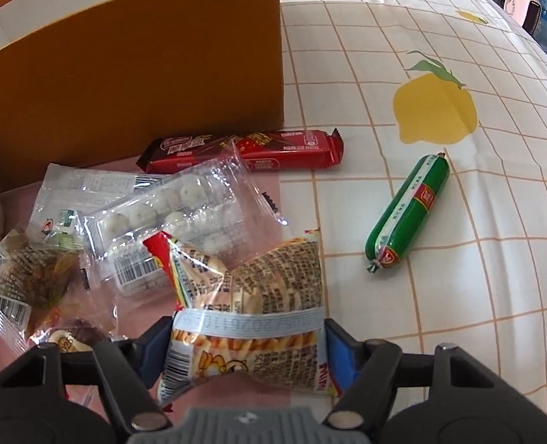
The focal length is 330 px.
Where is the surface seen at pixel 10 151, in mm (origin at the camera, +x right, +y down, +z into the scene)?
(-187, -55, 183)

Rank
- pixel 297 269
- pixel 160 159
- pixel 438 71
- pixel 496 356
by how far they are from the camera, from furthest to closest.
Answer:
1. pixel 438 71
2. pixel 160 159
3. pixel 496 356
4. pixel 297 269

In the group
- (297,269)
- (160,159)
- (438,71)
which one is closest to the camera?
(297,269)

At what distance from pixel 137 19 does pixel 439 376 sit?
0.19 meters

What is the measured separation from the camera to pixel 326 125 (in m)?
0.23

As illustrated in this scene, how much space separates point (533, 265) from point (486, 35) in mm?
302

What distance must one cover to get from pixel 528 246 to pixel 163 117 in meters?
0.25

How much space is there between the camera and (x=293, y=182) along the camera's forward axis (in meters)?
0.20

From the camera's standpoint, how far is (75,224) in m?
0.18

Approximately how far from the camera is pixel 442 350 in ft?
0.28

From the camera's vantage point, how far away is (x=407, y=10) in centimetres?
31.4

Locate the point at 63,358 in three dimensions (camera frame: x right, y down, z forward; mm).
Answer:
(-58, 38, 75)

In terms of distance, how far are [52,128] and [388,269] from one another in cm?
22.5

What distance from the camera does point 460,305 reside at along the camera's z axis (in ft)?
0.54

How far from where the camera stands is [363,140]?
219 mm

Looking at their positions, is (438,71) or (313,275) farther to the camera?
(438,71)

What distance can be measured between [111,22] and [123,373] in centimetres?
15.5

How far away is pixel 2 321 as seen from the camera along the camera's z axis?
0.437 ft

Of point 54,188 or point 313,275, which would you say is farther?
point 54,188

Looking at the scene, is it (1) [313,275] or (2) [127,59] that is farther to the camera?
(2) [127,59]

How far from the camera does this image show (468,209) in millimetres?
187

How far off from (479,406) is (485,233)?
6.20 inches

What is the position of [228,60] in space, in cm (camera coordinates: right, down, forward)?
(-2.3, -8.9, 16.8)
